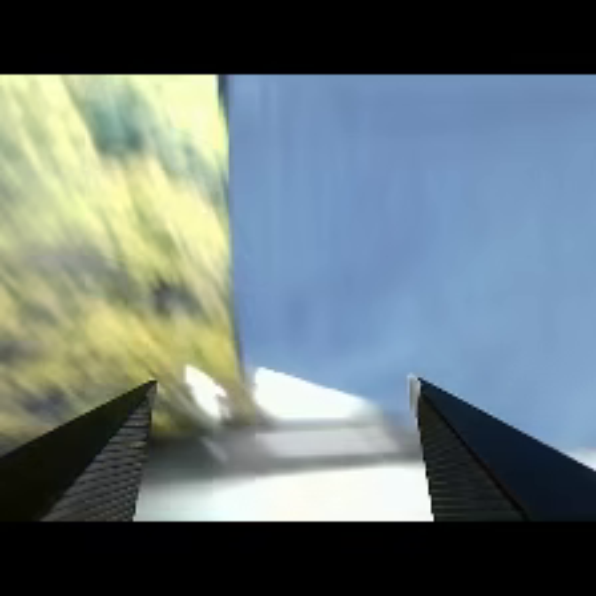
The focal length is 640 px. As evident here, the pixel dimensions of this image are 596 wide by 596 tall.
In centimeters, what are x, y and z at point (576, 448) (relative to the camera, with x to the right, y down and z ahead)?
(18.1, 8.5, 38.8)

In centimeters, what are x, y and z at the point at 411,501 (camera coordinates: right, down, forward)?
(8.1, 11.8, 38.8)

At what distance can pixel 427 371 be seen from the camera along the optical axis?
0.326 meters

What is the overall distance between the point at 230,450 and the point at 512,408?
0.158m

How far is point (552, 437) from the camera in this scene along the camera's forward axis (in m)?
0.377

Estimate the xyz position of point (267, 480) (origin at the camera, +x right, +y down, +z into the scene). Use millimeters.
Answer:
(-6, 95, 352)

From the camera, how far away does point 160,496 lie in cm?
34.3

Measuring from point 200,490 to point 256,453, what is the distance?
0.039 meters

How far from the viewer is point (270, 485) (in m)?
0.355

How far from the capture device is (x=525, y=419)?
1.191ft

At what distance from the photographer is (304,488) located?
14.24 inches

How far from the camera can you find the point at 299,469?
35.1cm

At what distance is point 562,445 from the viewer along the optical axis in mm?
384

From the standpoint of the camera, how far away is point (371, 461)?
0.359m
